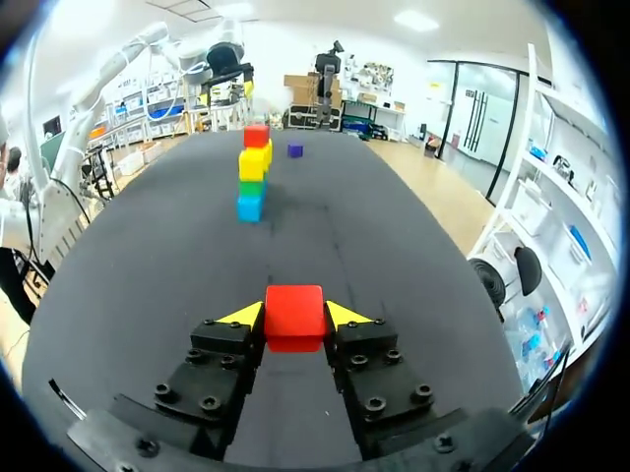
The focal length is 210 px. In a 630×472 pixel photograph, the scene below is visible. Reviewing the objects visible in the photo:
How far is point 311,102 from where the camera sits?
3.341m

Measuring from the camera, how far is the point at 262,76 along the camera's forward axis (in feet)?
10.718

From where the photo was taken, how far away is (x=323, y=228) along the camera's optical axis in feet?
0.952

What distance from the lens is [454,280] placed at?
8.76 inches

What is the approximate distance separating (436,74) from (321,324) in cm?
545.4

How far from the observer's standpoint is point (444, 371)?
0.430ft

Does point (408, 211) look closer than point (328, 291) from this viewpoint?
No

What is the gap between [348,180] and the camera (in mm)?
419

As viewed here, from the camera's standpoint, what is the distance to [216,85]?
0.383m

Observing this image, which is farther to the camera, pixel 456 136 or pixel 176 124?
pixel 176 124

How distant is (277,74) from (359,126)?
1985 mm

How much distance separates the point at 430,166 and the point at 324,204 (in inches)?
144.36

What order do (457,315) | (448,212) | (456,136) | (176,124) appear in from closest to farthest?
1. (457,315)
2. (448,212)
3. (456,136)
4. (176,124)

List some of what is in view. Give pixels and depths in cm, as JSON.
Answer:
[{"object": "red cube", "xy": [293, 317], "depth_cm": 9.2}]

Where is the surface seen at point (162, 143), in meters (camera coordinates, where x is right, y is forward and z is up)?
(-2.760, 3.208, 1.714)

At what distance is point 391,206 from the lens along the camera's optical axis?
351mm

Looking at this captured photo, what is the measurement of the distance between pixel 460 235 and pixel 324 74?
231.6 centimetres

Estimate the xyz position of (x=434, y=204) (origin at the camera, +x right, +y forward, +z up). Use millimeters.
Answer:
(1500, 1998, 283)
